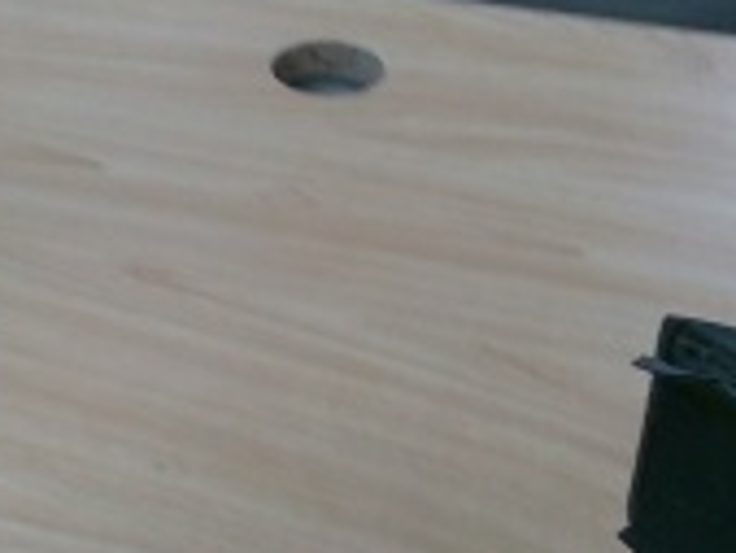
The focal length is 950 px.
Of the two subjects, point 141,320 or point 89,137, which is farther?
point 89,137

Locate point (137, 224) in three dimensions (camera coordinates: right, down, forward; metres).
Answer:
(-0.082, -0.019, 0.329)

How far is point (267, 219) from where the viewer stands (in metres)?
0.338

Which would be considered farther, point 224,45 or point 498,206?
point 224,45

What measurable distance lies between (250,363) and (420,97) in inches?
6.74

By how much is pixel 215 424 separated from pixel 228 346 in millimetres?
31

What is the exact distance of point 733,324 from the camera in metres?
0.321

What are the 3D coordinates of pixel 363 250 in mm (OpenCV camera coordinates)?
(-3, -9, 330)

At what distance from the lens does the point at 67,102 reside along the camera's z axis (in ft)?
1.273

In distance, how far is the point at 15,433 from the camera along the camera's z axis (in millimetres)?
252

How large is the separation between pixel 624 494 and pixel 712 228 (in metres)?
0.130

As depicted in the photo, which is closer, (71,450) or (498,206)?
(71,450)

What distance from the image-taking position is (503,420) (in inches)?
10.96

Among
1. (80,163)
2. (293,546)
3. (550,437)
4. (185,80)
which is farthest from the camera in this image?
(185,80)

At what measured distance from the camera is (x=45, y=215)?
0.328m

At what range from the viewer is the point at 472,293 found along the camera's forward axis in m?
0.319

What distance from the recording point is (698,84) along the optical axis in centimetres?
43.6

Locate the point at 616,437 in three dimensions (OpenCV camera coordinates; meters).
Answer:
(0.066, 0.045, 0.279)

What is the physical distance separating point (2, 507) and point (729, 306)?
0.231 m

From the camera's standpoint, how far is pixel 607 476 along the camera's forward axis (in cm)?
26.8

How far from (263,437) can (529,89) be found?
22.3cm

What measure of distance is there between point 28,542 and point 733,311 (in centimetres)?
22.7

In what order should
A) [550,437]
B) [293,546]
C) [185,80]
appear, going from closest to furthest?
[293,546] → [550,437] → [185,80]
